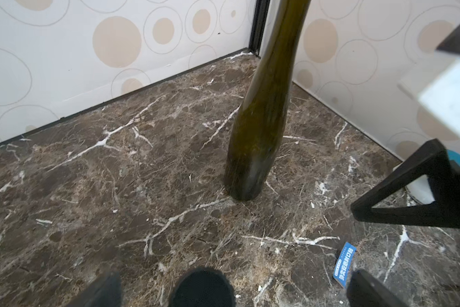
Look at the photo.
(1) How far ahead of the fingertips, along the approach axis, is the corked dark green bottle at (258, 128) (m)?
Solution: 0.214
(2) Which side would I find the blue label at (342, 267) on relative to my fingers, left or right?
Solution: right
(3) does the gripper need to shift right to line up with the corked dark green bottle at (258, 128)
Solution: Yes.
